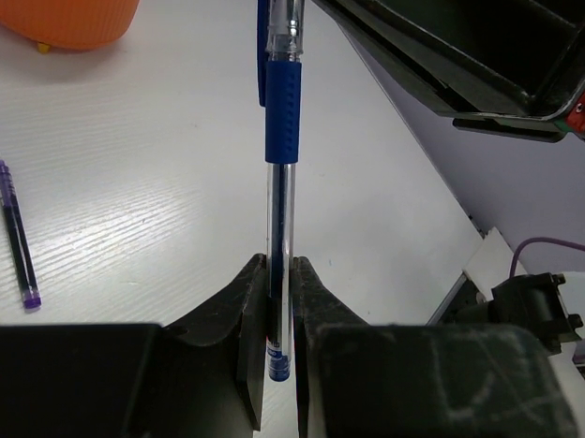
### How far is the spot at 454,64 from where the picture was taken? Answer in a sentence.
The spot at 454,64 is at a depth of 0.10m.

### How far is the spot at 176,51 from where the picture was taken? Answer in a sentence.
From where the picture was taken, the spot at 176,51 is about 0.43m away.

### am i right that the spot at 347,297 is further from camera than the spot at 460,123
yes

